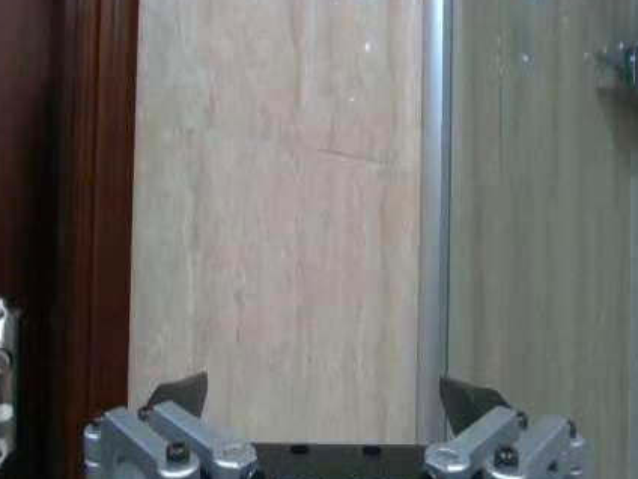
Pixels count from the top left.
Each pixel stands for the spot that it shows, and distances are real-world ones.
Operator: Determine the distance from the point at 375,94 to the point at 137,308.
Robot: Roughly 44.1 centimeters
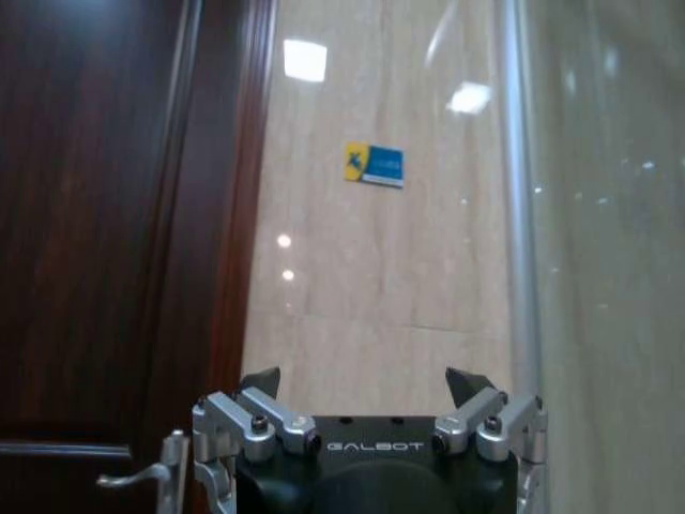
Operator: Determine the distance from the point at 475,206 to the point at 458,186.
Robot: Roughly 4.6 centimeters
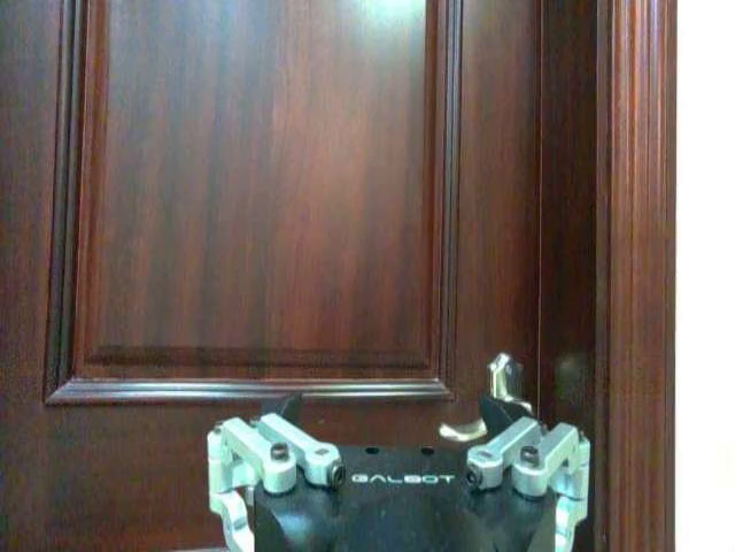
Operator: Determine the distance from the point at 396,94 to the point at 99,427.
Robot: Roughly 42.9 centimeters
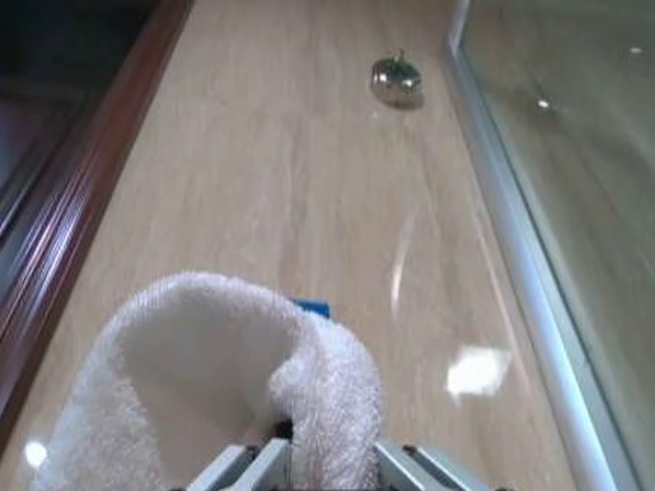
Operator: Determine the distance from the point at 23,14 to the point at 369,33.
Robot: Roughly 69.6 centimeters
